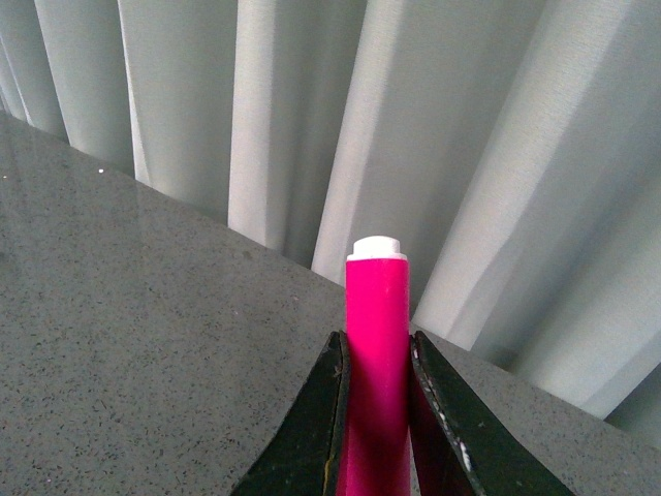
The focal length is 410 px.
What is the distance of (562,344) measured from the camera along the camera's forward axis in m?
0.375

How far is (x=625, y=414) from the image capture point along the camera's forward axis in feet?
1.255

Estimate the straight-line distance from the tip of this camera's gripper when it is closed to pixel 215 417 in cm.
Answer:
23.8

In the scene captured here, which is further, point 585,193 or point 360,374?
point 585,193

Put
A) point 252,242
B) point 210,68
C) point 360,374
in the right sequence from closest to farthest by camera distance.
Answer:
point 360,374 < point 210,68 < point 252,242

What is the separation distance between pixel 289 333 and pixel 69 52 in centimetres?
43.4

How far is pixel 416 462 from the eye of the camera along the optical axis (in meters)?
0.078

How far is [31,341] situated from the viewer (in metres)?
0.320

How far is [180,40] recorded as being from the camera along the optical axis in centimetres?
40.9

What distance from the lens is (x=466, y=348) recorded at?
1.332 feet

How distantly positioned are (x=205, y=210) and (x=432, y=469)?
51.6cm

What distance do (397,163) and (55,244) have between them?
13.71 inches

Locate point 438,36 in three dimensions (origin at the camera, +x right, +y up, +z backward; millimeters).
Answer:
(77, 156, -295)

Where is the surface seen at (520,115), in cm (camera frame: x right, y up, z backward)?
(13.4, 9.8, -29.0)

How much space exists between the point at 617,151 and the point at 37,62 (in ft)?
2.212

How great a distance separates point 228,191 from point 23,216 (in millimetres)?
220

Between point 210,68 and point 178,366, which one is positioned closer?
point 178,366

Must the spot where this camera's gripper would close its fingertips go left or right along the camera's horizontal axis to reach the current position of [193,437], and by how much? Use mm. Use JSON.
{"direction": "left", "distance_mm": 103}

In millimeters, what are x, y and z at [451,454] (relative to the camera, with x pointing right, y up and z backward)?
(18, -31, -62)

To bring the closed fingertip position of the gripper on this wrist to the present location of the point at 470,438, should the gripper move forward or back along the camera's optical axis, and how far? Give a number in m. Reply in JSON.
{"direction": "back", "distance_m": 0.036}

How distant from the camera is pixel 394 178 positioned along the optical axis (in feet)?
1.210

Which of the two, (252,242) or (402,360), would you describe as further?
(252,242)

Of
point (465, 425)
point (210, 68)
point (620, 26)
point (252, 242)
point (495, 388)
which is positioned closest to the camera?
point (465, 425)

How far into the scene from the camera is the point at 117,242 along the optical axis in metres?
0.432

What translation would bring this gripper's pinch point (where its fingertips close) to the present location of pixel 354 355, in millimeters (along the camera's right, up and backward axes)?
(-3, 0, 11)

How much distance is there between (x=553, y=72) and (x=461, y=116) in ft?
0.304

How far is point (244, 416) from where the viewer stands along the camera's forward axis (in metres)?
0.302
